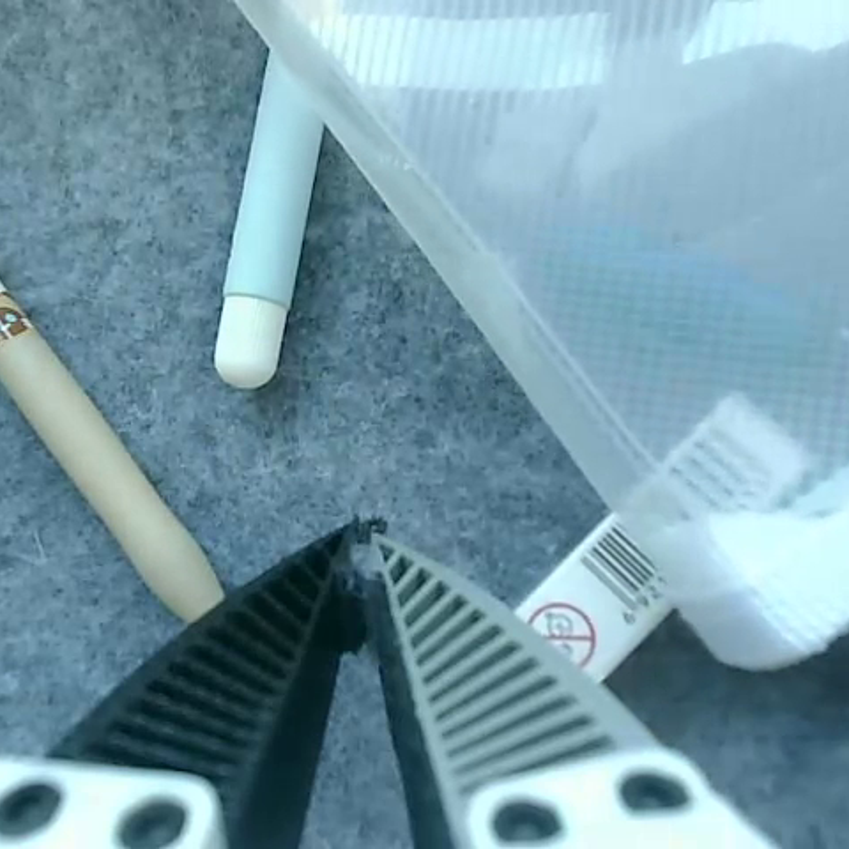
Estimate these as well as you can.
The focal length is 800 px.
Going by the picture, should the pouch be shifted right or left to make it less off-centre?
Answer: left
Which half of the picture (right or left) would you mask so that the pouch stays visible?
Answer: left
